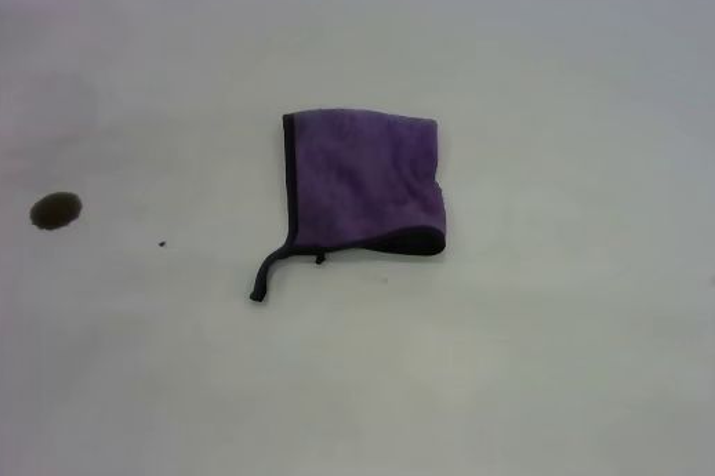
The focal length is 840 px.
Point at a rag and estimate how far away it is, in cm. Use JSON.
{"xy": [362, 184], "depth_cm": 57.7}
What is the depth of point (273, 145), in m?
0.609
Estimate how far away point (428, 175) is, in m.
0.587
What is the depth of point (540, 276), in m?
0.561
